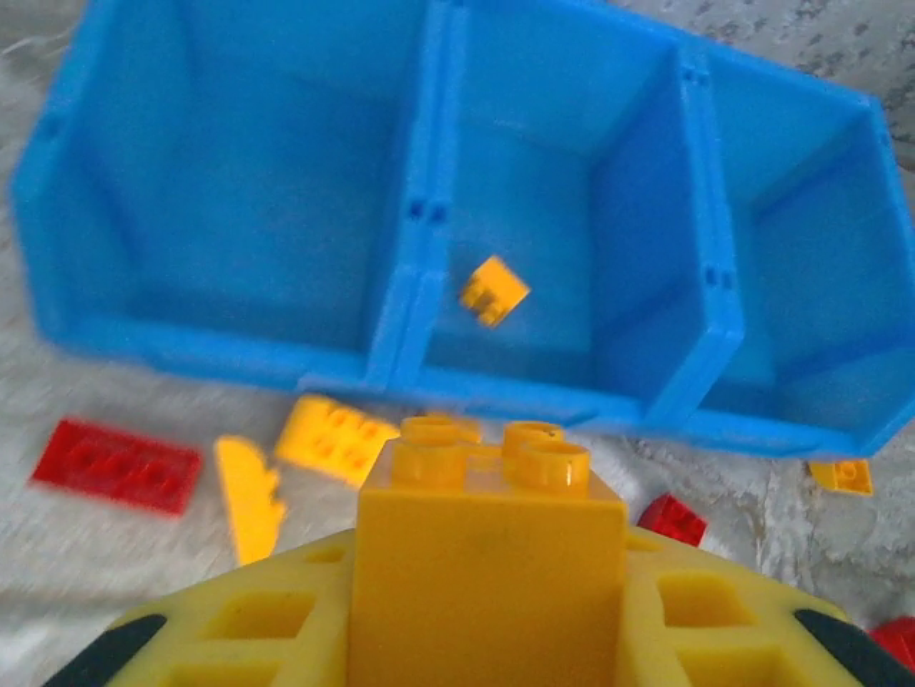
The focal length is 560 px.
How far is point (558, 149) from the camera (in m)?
0.427
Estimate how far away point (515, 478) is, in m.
0.071
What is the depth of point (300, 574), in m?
0.072
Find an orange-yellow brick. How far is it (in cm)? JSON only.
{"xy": [485, 558], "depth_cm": 6.3}
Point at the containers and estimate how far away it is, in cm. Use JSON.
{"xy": [431, 231], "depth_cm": 24.3}
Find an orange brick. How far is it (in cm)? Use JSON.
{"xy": [495, 289], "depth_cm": 33.6}
